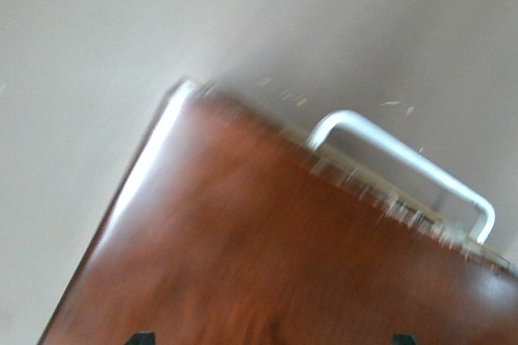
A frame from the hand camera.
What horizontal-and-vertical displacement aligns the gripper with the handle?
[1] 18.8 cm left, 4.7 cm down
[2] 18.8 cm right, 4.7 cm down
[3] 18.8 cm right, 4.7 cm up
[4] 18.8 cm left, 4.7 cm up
3
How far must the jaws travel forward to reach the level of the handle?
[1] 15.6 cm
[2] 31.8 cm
2
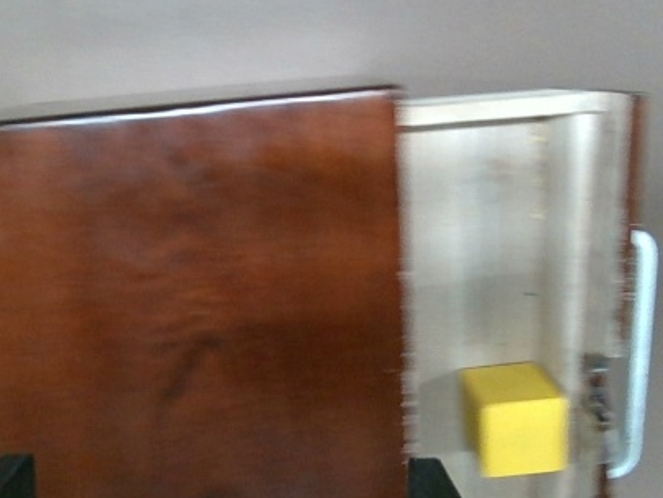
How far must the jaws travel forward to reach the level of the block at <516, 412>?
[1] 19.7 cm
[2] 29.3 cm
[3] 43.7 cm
1
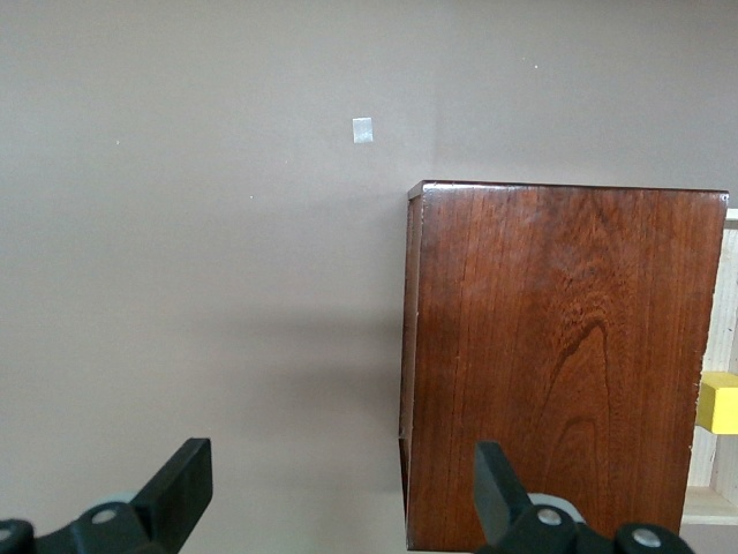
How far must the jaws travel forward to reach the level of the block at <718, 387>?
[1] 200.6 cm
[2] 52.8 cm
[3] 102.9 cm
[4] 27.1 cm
4
